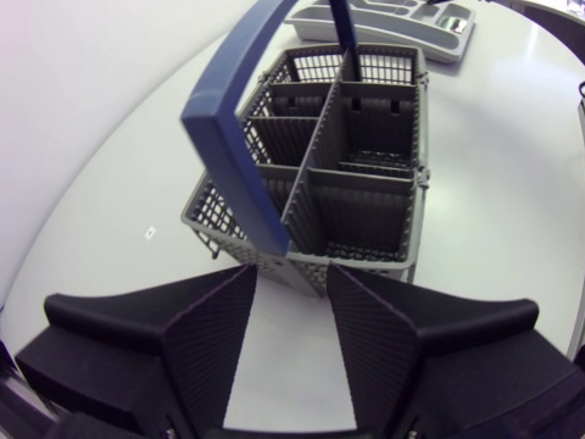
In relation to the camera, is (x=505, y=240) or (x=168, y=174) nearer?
(x=505, y=240)

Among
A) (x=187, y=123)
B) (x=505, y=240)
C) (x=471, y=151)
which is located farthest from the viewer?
(x=471, y=151)

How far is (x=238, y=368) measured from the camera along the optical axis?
0.233 meters

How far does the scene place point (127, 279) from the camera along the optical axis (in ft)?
1.047

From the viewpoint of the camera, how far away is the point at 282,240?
5.41 inches

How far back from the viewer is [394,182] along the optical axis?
16.3cm

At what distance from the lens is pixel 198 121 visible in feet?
0.267

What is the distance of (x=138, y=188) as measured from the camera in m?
0.403

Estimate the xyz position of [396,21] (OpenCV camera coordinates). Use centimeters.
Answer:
(20.1, -37.2, 39.9)

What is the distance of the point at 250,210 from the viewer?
0.115 meters

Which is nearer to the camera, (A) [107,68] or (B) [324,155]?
(B) [324,155]

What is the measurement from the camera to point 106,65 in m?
0.459

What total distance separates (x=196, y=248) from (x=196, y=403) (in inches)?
10.80

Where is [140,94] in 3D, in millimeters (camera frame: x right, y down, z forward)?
(-387, -310, 573)

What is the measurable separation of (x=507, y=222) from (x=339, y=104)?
0.212m

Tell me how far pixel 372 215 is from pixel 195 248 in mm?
214

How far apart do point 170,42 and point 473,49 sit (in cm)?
70.9

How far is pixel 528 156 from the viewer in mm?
245

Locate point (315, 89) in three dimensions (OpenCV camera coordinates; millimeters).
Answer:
(21, -119, 235)

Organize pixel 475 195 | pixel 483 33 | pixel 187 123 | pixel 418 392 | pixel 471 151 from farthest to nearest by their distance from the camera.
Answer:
1. pixel 483 33
2. pixel 471 151
3. pixel 475 195
4. pixel 187 123
5. pixel 418 392

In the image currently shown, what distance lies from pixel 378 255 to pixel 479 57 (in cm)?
42.6

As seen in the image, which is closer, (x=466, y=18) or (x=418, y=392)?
(x=418, y=392)

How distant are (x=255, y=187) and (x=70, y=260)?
478 mm
